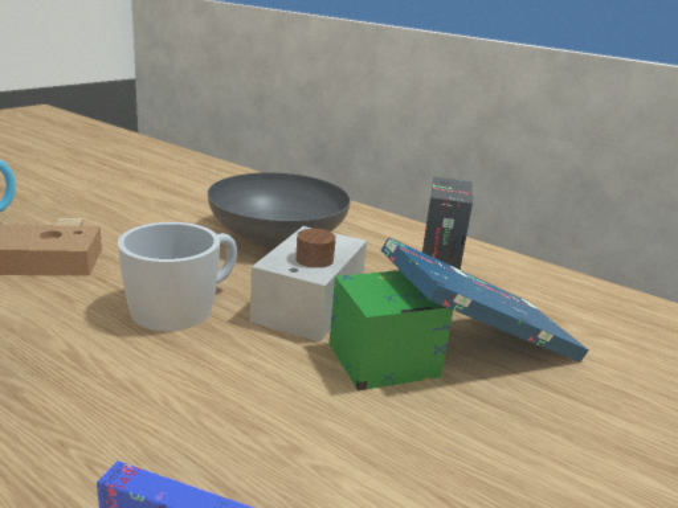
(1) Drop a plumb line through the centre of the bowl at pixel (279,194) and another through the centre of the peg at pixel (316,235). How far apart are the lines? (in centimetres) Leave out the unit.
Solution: 18.1
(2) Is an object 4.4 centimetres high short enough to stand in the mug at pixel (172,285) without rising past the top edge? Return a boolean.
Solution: True
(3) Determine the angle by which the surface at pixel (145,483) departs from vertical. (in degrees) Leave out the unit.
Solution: 90
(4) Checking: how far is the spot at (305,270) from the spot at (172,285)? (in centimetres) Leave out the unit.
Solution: 11.2
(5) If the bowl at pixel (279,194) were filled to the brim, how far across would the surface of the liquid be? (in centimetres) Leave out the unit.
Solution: 16.2
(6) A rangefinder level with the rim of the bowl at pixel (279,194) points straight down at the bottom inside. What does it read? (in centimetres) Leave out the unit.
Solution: 5.0
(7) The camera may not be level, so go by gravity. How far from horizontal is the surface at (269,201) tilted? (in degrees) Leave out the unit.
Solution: 40
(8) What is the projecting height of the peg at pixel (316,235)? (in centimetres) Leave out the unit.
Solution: 2.3
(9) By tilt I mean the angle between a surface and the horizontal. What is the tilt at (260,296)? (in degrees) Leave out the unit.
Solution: 90
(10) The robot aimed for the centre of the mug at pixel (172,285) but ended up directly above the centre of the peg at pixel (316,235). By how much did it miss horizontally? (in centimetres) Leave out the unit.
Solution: 12.7
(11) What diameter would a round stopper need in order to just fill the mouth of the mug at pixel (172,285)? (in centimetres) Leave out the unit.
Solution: 7.6
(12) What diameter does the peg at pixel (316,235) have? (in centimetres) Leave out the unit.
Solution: 3.5
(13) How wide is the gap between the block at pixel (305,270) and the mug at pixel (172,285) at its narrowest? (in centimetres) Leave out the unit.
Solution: 3.1
